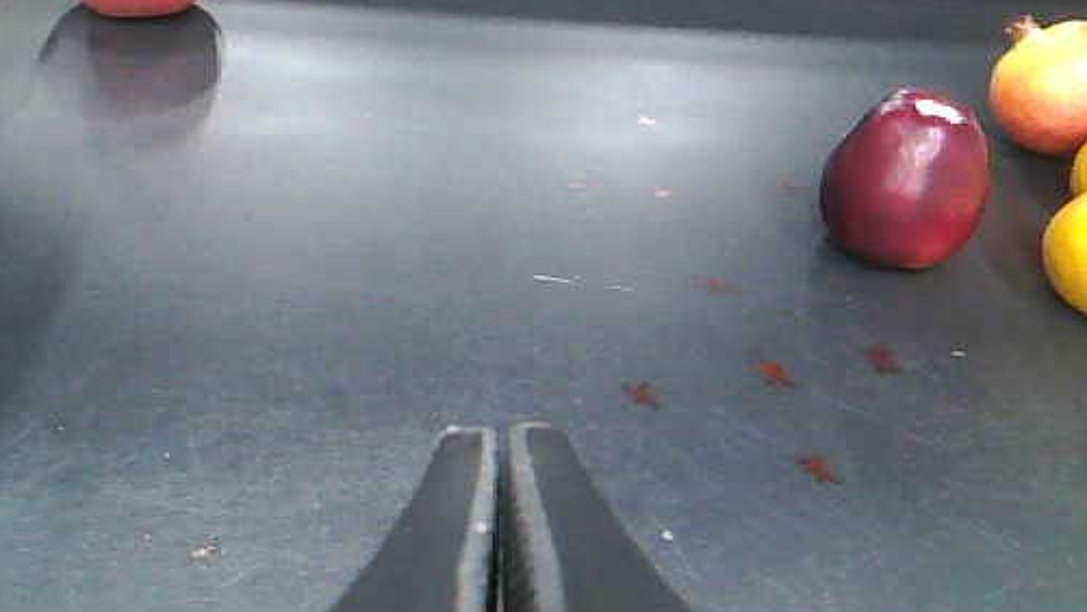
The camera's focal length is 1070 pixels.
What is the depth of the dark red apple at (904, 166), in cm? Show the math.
True size ~ 8.8 cm
Edges: (904, 90), (904, 268)
Size in the image = 268 - 90 = 178 px
Distance from the camera = focal length * true size / size in the image = 1070 * 8.8 / 178 = 52.9 cm
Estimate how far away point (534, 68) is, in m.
0.691
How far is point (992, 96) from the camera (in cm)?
67.1
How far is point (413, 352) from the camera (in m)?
0.466
